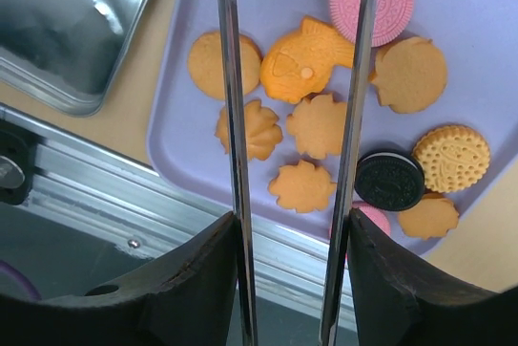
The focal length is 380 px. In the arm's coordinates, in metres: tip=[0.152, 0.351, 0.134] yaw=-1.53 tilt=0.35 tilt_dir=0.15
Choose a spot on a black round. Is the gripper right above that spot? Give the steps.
Black round: pixel (388, 183)
Going straight down, the gripper lands at: (304, 125)
Offset right in the image ≈ 0.054 m
Offset up in the image ≈ -0.039 m
Image right, in the arm's axes = (cos(yaw), sin(yaw)) = (cos(-1.53), sin(-1.53)) = (0.041, -0.999)
Image up, in the arm's axes = (-sin(yaw), cos(yaw)) = (0.999, 0.041)
Move = offset right · image right + offset up · image up = 0.054 · (0.041, -0.999) + (-0.039) · (0.999, 0.041) = (-0.037, -0.056) m
Target = tip + move = (0.152, 0.351) + (-0.037, -0.056) = (0.115, 0.295) m
Distance to move = √((-0.037)² + (-0.056)²) = 0.067 m
Lined up (within 0.02 m)? 0.067 ≥ 0.02, so no
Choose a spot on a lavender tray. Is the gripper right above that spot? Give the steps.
Lavender tray: pixel (513, 9)
Going straight down, the gripper lands at: (304, 125)
Offset right in the image ≈ 0.113 m
Offset up in the image ≈ 0.064 m
Image right, in the arm's axes = (cos(yaw), sin(yaw)) = (cos(-1.53), sin(-1.53)) = (0.041, -0.999)
Image up, in the arm's axes = (-sin(yaw), cos(yaw)) = (0.999, 0.041)
Move = offset right · image right + offset up · image up = 0.113 · (0.041, -0.999) + 0.064 · (0.999, 0.041) = (0.069, -0.110) m
Target = tip + move = (0.152, 0.351) + (0.069, -0.110) = (0.221, 0.241) m
Distance to move = √(0.069² + (-0.110)²) = 0.130 m
Lined up (within 0.02 m)? 0.130 ≥ 0.02, so no
